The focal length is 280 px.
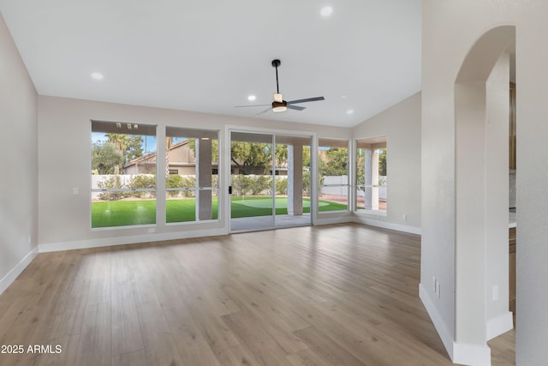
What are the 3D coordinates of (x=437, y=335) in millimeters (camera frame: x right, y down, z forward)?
(1376, 1286, 2334)

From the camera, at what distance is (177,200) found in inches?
245

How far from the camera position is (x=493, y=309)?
236 centimetres

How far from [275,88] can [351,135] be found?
12.0ft

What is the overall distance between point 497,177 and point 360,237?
163 inches

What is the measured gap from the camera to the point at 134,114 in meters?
5.73

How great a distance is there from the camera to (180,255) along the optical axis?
4.77 meters

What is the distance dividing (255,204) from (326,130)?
2958mm

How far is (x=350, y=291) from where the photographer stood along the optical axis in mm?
3271

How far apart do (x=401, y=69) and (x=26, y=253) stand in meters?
7.10

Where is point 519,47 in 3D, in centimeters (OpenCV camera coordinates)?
(107, -59, 121)

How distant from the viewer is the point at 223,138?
662 centimetres

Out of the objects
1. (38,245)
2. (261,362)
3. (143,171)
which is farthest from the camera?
(143,171)

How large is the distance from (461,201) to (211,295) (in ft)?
8.62

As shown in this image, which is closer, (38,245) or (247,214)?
(38,245)

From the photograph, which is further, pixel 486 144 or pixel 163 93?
pixel 163 93

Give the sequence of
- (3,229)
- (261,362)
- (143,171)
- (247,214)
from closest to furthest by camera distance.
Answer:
(261,362) → (3,229) → (143,171) → (247,214)

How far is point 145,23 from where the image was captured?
3602mm

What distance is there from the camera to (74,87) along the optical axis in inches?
191

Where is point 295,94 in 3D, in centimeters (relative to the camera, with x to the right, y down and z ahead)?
(46, -186, 584)

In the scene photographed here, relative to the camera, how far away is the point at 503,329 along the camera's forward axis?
2389 mm

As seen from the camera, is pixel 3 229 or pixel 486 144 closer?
pixel 486 144

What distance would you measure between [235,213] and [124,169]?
2711 millimetres
